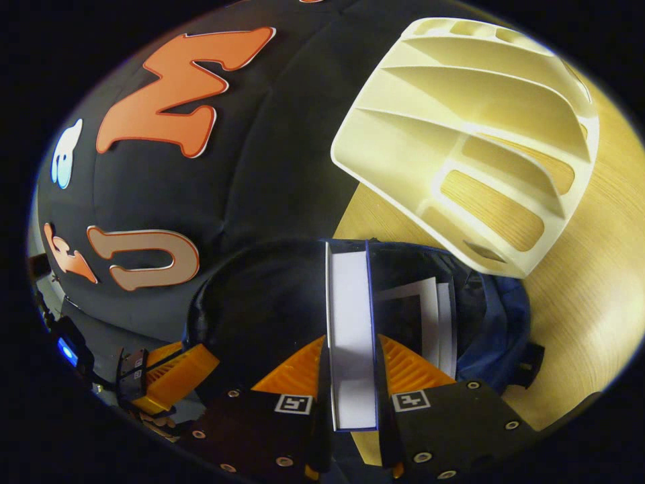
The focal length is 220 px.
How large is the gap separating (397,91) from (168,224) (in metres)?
0.504

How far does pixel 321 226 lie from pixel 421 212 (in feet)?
0.950

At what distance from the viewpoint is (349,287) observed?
14.8 cm

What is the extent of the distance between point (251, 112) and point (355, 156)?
24.5 centimetres

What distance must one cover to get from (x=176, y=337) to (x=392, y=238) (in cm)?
70.4

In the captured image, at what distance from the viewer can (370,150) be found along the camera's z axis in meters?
0.254

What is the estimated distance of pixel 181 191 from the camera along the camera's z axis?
363 millimetres

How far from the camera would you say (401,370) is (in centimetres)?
8.8

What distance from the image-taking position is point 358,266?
0.509 ft

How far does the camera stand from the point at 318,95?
0.340 meters

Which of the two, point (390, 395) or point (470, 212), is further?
point (470, 212)

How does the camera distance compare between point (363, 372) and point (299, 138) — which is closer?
point (363, 372)

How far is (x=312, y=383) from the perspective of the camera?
3.32 inches

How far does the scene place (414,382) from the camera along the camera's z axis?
2.90 inches

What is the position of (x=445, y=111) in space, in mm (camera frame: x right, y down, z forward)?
(175, -223, 225)

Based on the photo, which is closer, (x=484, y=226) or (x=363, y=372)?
(x=363, y=372)

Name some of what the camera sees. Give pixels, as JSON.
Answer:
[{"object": "wooden table", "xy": [591, 281]}]

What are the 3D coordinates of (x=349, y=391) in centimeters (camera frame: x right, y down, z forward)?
(1.5, 11.3, 11.1)
